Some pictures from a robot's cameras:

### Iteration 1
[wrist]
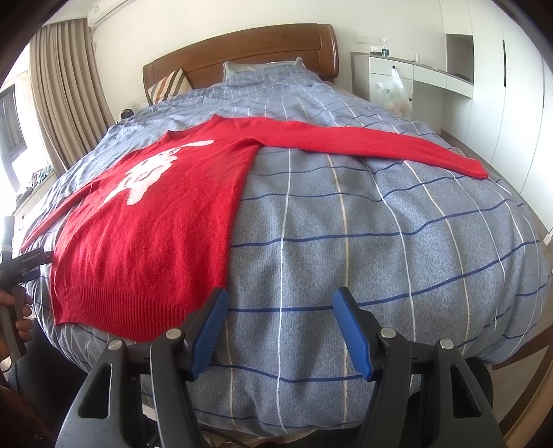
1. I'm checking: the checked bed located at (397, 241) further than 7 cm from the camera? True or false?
true
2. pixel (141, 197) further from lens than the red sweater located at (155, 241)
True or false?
true

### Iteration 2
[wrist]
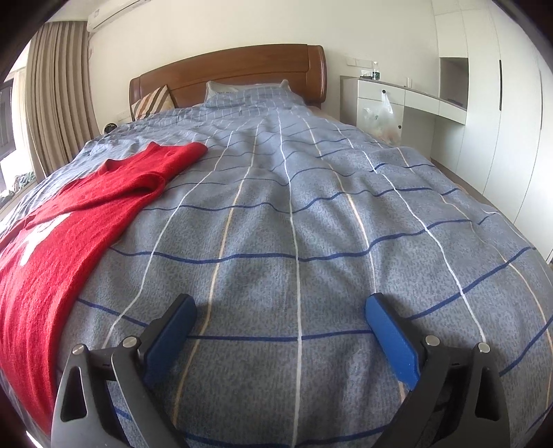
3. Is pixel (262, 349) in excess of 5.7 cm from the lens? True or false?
true
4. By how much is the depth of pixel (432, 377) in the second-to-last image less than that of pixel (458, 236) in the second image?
5 cm
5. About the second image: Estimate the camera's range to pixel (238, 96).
123 cm

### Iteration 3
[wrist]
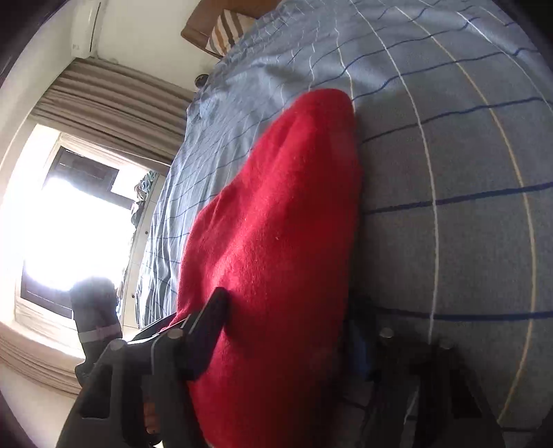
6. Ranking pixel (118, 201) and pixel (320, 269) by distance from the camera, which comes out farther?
pixel (118, 201)
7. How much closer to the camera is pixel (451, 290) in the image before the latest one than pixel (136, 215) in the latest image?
163 cm
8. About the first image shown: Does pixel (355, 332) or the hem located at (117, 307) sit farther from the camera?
the hem located at (117, 307)
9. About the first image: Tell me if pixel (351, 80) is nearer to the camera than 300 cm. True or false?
true
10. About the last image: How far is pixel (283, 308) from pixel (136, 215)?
215 cm
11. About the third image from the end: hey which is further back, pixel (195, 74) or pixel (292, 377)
pixel (195, 74)
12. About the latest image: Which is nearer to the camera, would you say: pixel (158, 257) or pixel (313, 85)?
pixel (313, 85)
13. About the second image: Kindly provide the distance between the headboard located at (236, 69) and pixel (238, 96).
42 cm
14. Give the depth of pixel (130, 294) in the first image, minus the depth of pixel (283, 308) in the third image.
8 cm
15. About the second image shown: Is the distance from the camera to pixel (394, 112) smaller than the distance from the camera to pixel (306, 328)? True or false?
false
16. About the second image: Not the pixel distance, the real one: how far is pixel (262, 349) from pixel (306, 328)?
2 cm
